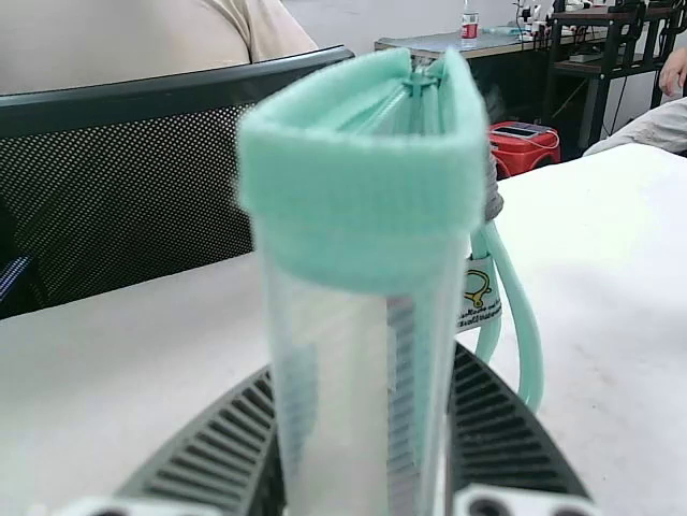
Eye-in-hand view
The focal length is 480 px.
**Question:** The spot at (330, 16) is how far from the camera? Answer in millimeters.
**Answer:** Approximately 2191 mm.

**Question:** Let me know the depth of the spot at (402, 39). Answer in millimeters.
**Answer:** Approximately 2347 mm.

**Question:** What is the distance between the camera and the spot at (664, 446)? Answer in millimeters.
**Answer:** Approximately 250 mm.

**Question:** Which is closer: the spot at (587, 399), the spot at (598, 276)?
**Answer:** The spot at (587, 399).

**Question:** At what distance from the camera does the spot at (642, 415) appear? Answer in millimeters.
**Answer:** Approximately 270 mm.

